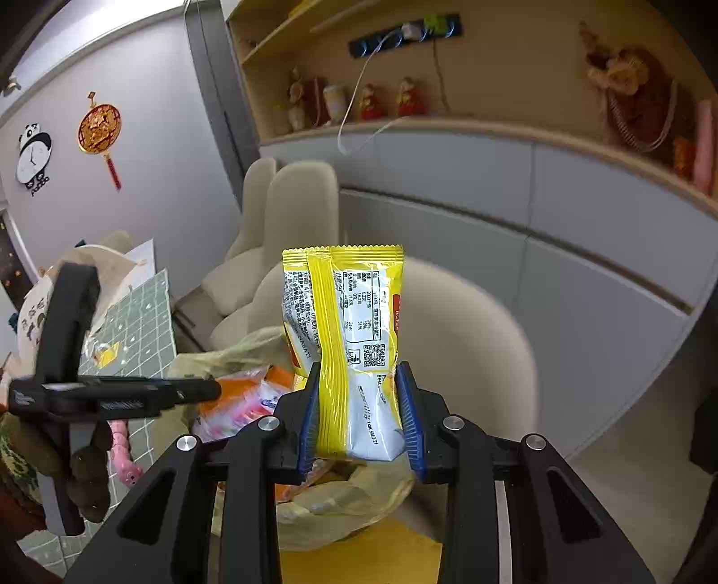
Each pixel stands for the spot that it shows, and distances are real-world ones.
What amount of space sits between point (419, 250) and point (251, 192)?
907 mm

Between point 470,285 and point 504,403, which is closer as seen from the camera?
point 504,403

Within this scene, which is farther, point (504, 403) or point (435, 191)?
point (435, 191)

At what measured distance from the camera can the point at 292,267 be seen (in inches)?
4.55

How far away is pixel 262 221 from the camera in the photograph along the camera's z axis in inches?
48.42

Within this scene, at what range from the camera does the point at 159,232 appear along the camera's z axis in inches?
65.56

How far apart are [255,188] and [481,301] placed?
1.23m

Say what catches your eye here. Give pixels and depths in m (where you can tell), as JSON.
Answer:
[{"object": "yellow snack packet", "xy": [350, 342], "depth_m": 0.111}, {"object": "small yellow wrapper", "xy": [105, 352]}]

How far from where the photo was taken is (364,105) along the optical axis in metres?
0.84

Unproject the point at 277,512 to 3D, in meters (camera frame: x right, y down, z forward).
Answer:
(-0.058, 0.149, 0.149)

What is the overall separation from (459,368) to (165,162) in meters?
2.22

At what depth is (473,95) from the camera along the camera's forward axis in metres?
0.60

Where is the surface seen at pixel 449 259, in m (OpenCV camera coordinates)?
(0.237, -0.112, 0.695)

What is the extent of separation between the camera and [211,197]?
183.6 cm

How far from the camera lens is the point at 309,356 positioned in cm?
11.7

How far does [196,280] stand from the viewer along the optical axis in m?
2.04

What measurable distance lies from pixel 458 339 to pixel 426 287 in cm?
5.4

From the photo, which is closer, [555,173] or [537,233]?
[555,173]
